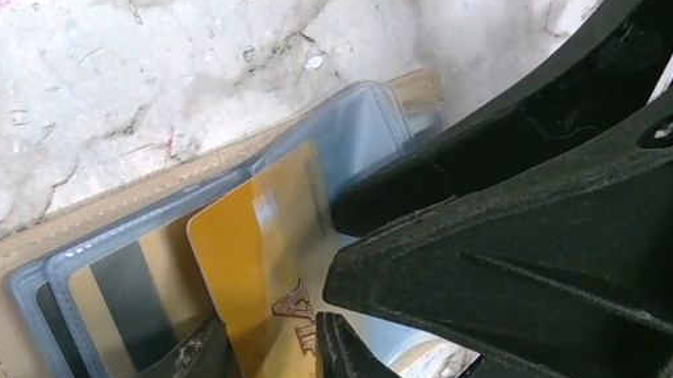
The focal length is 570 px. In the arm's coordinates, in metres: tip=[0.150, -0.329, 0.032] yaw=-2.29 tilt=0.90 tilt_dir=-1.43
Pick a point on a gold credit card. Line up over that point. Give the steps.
Gold credit card: pixel (263, 239)
Where the gripper would land: (256, 317)
Offset right in the picture ≈ 0.004 m
Offset up in the picture ≈ 0.021 m
Picture right, in the arm's axes = (cos(yaw), sin(yaw)) = (cos(-2.29), sin(-2.29)) = (-0.659, -0.752)
Picture up, in the arm's axes = (-sin(yaw), cos(yaw)) = (0.752, -0.659)
Move = offset right × picture right + offset up × picture up = 0.004 × (-0.659, -0.752) + 0.021 × (0.752, -0.659) = (0.013, -0.017) m
Goal = tip + move = (0.150, -0.329) + (0.013, -0.017) = (0.163, -0.346) m
Distance to move = √(0.013² + (-0.017)²) = 0.021 m
Lined up already (within 0.02 m)? 0.021 ≥ 0.02, so no
